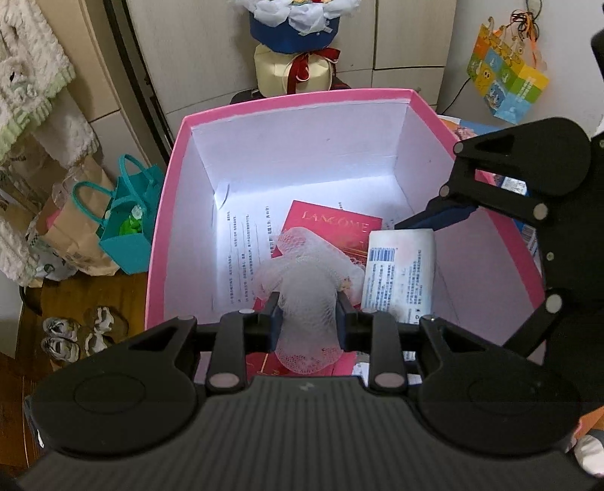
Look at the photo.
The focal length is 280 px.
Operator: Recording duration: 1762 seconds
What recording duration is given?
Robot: The recording duration is 1762 seconds.
Operator: Of the pink box at (165,211) and the surface at (448,374), which one is farther from the camera?
Robot: the pink box at (165,211)
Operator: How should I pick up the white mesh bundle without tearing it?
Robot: Gently, with a light grip
Operator: Where along the depth axis is the surface at (67,234), counting from the camera? Roughly is fine.
Robot: 63 cm
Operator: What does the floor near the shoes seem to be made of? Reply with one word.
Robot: Wood
Operator: What's the z-distance of the surface at (183,364) from the camera? Roughly is fine.
Robot: 7 cm
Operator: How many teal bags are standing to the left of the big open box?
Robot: There is one teal bag.
Operator: Which is closest to the camera between the surface at (513,414) and the surface at (412,136)?
Robot: the surface at (513,414)
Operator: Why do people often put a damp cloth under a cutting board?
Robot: To stop it slipping
